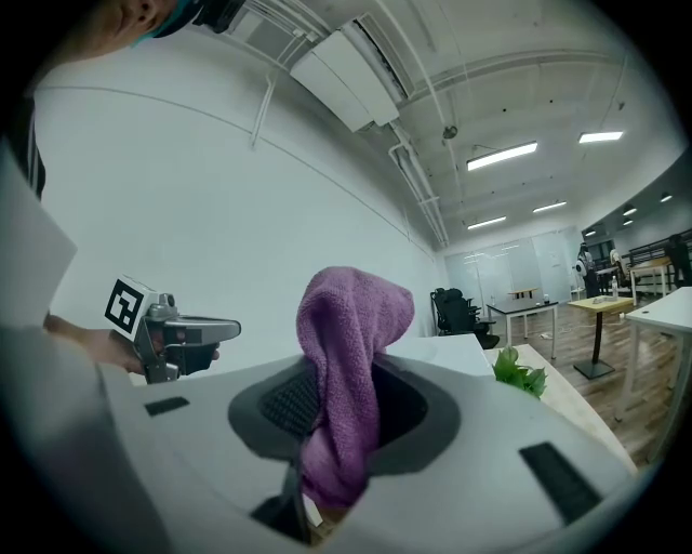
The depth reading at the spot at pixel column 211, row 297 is 0.471 metres.
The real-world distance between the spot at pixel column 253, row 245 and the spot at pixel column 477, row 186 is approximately 4.836 metres.
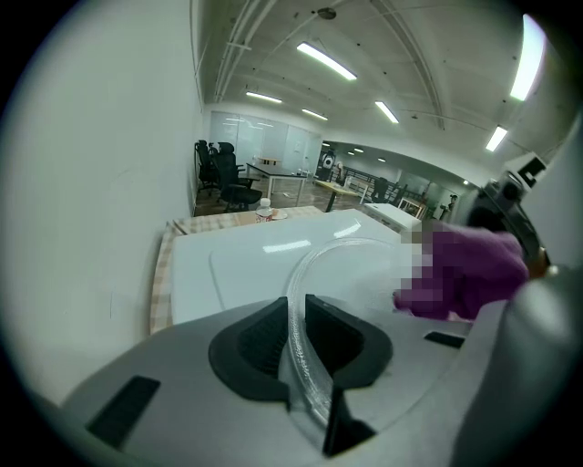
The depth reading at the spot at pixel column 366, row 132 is 4.051 metres.
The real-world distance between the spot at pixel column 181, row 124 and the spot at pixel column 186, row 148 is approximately 0.477 metres.
